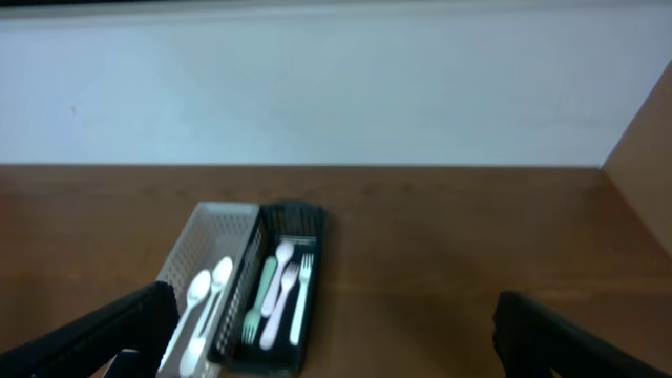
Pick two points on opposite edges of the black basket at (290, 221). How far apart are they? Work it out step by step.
Real size ~ 13.4 cm
Edges: (234, 279), (314, 297)
Size in the image = sqrt((314 - 234)**2 + (297 - 279)**2) = 82 px
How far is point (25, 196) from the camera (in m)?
0.844
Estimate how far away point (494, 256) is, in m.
0.634
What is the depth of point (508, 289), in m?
0.584
